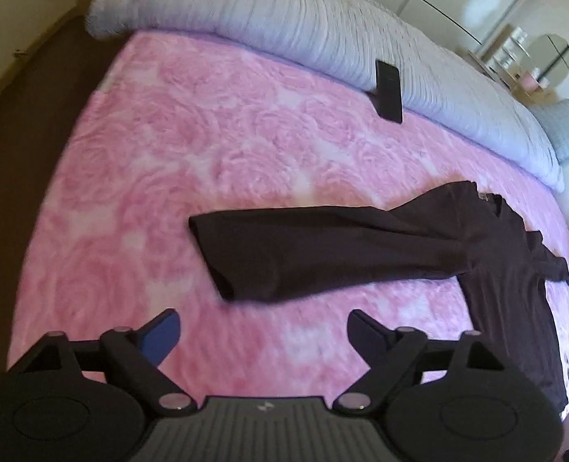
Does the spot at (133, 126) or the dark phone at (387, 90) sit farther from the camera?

dark phone at (387, 90)

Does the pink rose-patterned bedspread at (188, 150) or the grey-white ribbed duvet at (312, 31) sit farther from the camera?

grey-white ribbed duvet

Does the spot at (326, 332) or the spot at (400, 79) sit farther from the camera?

spot at (400, 79)

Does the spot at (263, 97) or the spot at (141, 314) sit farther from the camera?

spot at (263, 97)

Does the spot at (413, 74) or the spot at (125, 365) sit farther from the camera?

spot at (413, 74)

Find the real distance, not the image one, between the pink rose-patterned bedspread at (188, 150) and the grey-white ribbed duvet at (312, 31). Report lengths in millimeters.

415

